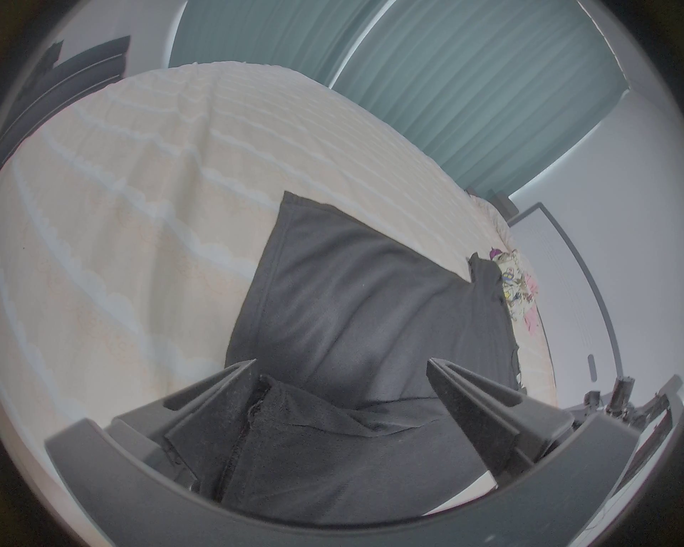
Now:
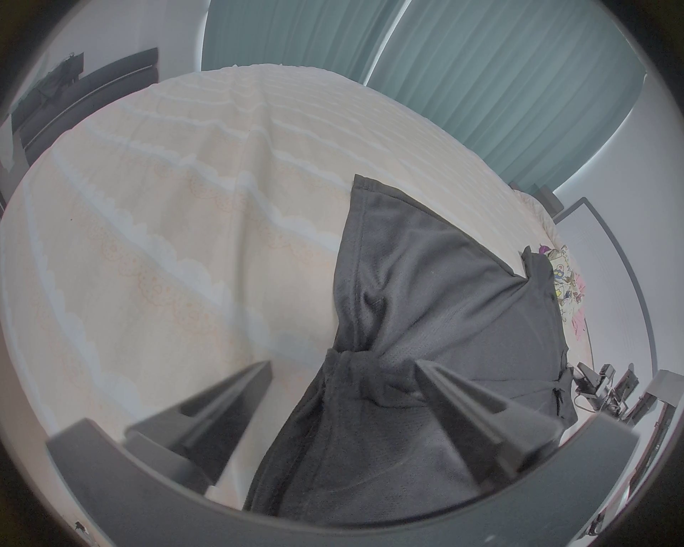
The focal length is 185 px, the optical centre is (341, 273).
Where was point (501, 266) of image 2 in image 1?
[442, 274]
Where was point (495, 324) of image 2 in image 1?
[429, 336]
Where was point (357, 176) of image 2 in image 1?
[287, 193]
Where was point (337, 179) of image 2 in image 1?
[264, 198]
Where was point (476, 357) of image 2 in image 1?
[404, 372]
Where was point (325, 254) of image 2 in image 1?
[239, 281]
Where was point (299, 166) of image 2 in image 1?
[225, 185]
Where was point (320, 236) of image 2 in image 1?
[236, 262]
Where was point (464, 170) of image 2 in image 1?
[416, 177]
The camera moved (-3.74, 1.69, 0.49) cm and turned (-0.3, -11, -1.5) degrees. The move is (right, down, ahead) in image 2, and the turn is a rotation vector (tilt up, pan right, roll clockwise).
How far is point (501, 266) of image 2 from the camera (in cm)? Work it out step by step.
Same point in image 1: (442, 274)
Lens distortion: too large to triangulate
Depth by eye ≈ 22.4 cm
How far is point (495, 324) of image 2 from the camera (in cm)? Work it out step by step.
Same point in image 1: (429, 336)
Lens distortion: too large to triangulate
Depth by eye ≈ 16.2 cm
